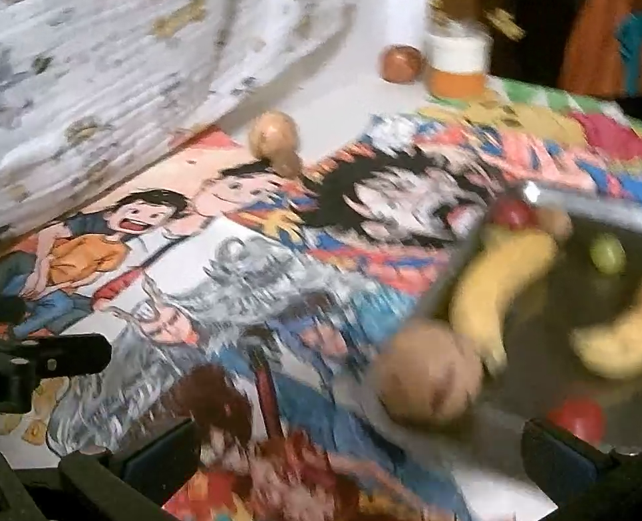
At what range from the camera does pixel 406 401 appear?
0.223m

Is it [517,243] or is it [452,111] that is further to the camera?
[452,111]

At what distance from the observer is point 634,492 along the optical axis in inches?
2.56

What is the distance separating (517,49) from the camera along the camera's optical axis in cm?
86.3

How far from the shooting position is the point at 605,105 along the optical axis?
1.989ft

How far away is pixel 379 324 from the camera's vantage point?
11.97 inches

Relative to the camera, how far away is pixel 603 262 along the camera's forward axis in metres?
0.325

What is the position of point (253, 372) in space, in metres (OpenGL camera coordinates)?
(-0.038, -0.062, -0.270)

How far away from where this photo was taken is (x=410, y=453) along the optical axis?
0.231 meters

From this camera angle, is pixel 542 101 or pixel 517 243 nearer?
pixel 517 243

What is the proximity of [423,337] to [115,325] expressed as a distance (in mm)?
211

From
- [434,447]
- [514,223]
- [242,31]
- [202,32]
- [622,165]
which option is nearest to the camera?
[434,447]

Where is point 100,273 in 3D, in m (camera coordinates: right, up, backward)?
(-0.178, -0.008, -0.373)

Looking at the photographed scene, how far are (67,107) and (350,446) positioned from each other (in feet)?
1.182

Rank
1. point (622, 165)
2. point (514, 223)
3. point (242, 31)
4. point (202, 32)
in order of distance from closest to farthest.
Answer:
point (514, 223) → point (622, 165) → point (202, 32) → point (242, 31)

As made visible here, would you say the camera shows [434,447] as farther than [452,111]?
No

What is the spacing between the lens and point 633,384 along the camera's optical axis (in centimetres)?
24.1

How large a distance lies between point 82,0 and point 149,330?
288mm

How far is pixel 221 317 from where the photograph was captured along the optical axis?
1.053 feet

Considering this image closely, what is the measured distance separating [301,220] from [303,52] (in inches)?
11.39

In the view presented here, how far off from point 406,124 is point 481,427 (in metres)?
0.400

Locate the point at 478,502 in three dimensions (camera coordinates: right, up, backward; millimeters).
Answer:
(73, -113, -204)

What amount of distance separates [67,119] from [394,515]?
39.7 cm
